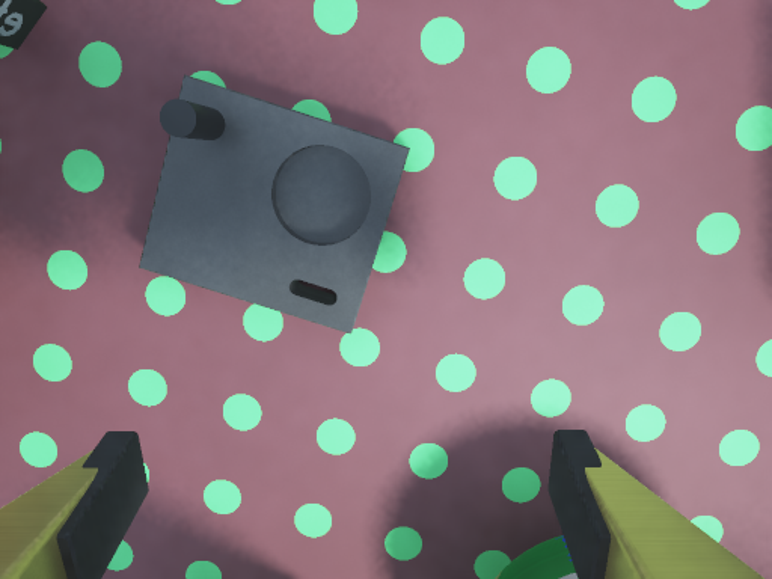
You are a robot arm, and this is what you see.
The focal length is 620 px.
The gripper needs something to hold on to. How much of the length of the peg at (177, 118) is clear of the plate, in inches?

1

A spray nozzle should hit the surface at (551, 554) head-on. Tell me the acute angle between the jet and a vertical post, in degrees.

77

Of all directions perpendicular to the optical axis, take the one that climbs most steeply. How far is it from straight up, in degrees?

78

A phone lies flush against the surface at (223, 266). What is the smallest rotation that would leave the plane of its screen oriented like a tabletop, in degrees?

0

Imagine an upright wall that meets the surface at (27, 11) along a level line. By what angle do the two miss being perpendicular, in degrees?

90

